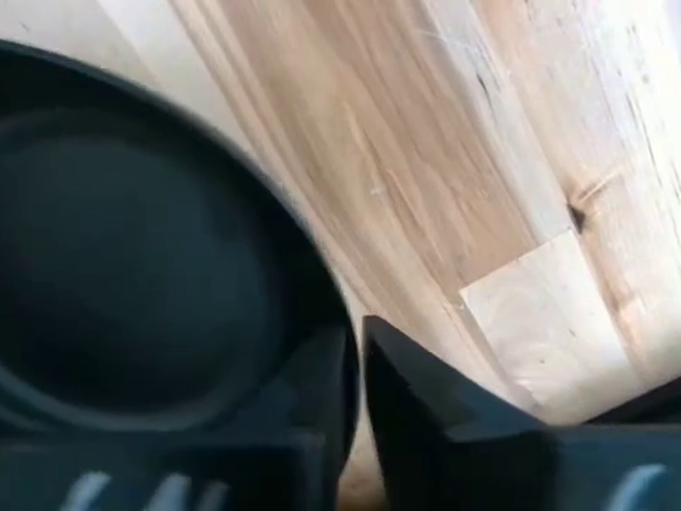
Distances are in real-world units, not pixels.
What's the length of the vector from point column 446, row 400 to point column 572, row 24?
Around 12.9 centimetres.

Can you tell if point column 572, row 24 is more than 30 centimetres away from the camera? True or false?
False

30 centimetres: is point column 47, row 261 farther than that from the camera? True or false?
False

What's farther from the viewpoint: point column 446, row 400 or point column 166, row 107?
Point column 166, row 107, it's more distant.

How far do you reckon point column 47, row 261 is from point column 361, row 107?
It comes to 11.5 centimetres.

